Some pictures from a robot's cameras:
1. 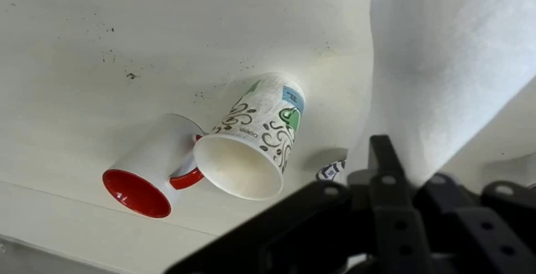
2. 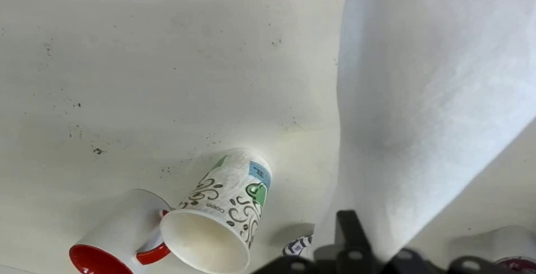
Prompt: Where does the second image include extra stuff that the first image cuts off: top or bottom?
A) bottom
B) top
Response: B)

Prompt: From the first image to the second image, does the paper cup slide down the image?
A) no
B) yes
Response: B)

